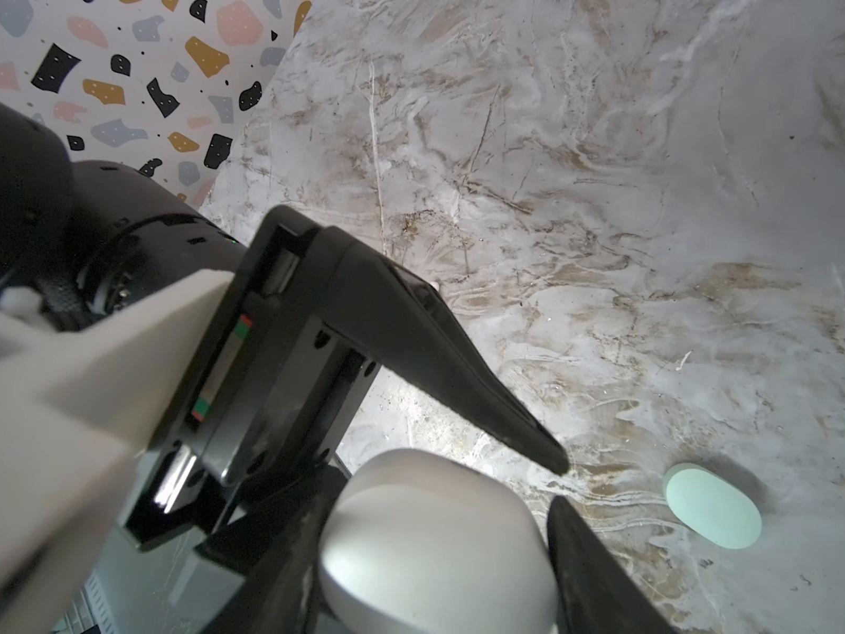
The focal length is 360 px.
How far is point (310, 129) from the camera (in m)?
0.481
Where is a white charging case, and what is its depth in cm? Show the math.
Position in the image: (433, 548)
Edges: (320, 542), (542, 542)
Size in pixels = 542 - 320 = 222 px
Physical size ~ 5.3 cm
Distance from the camera = focal length * physical size / size in pixels = 360 * 5.3 / 222 = 8.6 cm
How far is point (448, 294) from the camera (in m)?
0.380
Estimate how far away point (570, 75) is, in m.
0.351
